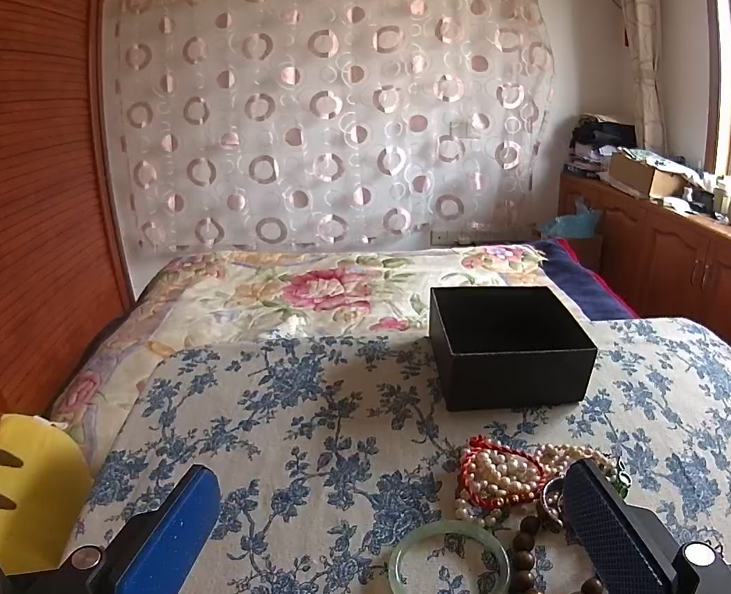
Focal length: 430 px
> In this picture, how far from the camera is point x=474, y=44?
approximately 188 cm
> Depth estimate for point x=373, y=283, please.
approximately 133 cm
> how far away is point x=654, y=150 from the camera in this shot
approximately 177 cm
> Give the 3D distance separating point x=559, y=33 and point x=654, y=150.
approximately 82 cm
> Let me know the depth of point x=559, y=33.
approximately 187 cm
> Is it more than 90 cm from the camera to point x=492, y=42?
yes
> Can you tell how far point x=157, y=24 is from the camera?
approximately 168 cm
